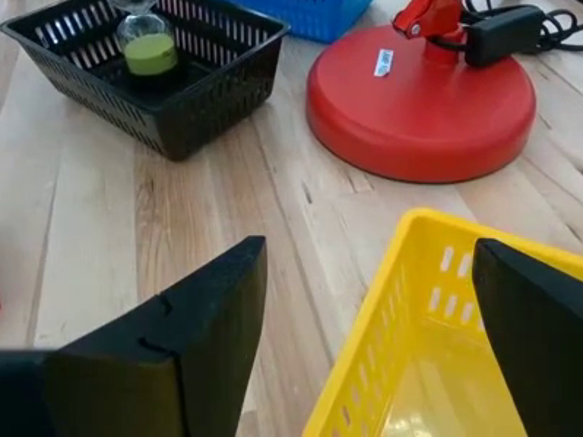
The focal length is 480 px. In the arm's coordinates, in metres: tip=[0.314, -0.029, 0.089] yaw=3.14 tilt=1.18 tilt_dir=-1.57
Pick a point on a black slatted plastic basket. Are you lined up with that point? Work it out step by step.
Black slatted plastic basket: pixel (174, 116)
Where the gripper would land if it went straight down: (363, 364)
Gap right in the picture ≈ -0.091 m
Gap up in the picture ≈ 0.138 m
Picture right, in the arm's axes = (cos(yaw), sin(yaw)) = (cos(3.14), sin(3.14)) = (-1.000, 0.002)
Picture up, in the arm's axes = (-sin(yaw), cos(yaw)) = (-0.002, -1.000)
Move = gap right × picture right + gap up × picture up = -0.091 × (-1.000, 0.002) + 0.138 × (-0.002, -1.000) = (0.091, -0.138) m
Target = tip + move = (0.314, -0.029) + (0.091, -0.138) = (0.405, -0.167) m
Length of the move = √(0.091² + (-0.138)²) = 0.165 m
Lined up (within 0.02 m)? 0.165 ≥ 0.02, so no
